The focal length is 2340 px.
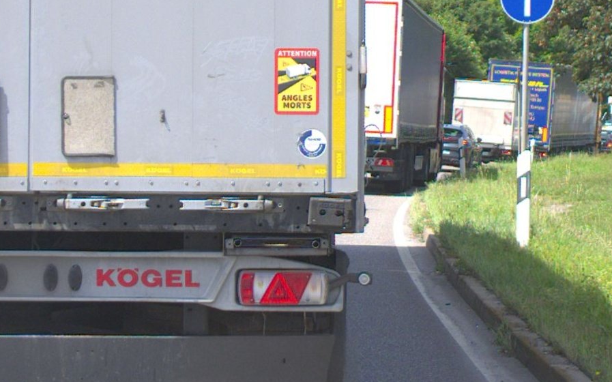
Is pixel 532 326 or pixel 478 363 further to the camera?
pixel 532 326

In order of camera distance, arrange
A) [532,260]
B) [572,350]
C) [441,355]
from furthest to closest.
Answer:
[532,260], [441,355], [572,350]

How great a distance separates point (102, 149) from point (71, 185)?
0.33 meters

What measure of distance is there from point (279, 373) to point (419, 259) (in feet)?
47.4

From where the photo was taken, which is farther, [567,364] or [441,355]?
[441,355]

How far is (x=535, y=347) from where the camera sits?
14098 mm

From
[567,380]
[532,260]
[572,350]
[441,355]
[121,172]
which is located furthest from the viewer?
[532,260]

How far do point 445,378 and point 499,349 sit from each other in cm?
159

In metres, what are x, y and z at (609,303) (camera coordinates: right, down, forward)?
(1.98, 0.73, 15.38)

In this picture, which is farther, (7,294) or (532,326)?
(532,326)

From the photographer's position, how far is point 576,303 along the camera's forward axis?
15.9 m

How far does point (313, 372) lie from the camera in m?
8.95

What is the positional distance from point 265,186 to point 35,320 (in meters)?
1.70

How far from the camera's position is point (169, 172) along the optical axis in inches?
346

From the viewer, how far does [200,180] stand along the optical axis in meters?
8.80

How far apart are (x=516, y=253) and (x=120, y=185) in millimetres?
12291

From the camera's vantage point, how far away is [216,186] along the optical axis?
8795 millimetres

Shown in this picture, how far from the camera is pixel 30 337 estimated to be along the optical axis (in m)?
9.30

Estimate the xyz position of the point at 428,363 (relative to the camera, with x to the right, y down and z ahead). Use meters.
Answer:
(0.72, 1.01, 13.83)

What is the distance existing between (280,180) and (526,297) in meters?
7.99

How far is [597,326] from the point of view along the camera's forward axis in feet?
47.2

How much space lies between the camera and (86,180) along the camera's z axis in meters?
8.77

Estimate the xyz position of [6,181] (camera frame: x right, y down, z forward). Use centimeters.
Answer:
(-113, -4, 878)
